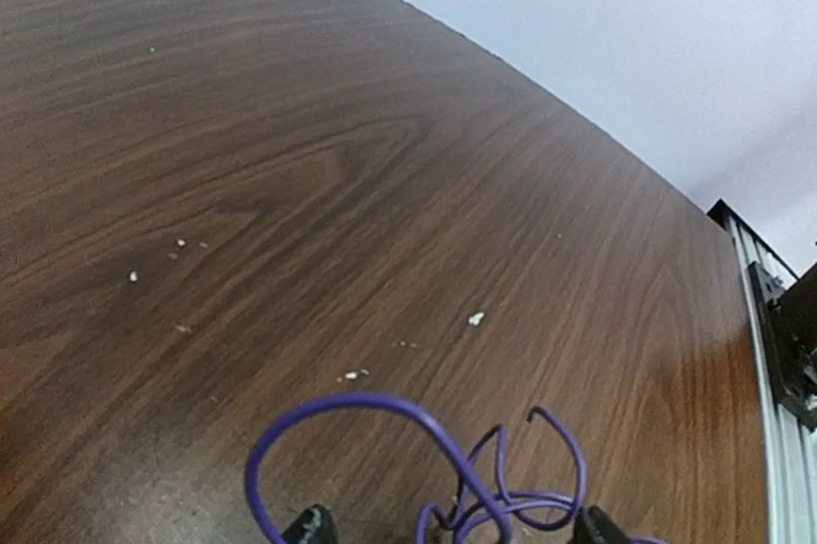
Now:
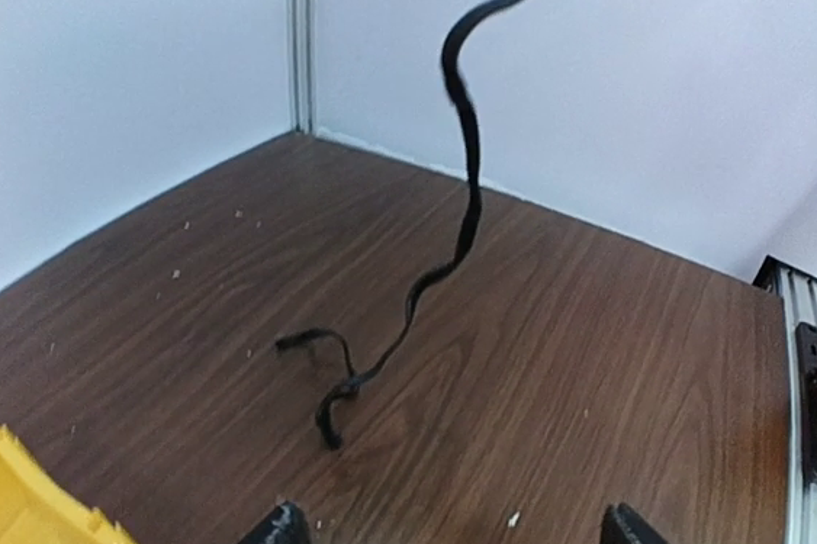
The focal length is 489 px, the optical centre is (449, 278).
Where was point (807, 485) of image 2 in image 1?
[776, 404]
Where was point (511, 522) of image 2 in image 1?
[473, 320]
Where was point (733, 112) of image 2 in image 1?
[733, 43]
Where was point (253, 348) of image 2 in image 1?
[158, 47]
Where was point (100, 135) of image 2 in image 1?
out of view
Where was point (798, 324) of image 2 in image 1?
[751, 262]
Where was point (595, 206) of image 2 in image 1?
[560, 91]
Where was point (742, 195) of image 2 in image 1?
[715, 126]
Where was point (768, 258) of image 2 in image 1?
[720, 202]
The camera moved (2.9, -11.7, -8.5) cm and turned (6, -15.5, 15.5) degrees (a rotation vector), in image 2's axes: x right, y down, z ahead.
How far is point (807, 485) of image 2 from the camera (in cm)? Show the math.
Same point in image 1: (776, 404)
Lens distortion: too large to triangulate
Depth: about 27.5 cm
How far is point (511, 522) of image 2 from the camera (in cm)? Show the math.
Same point in image 1: (473, 320)
Lens distortion: too large to triangulate
Depth: about 26.0 cm
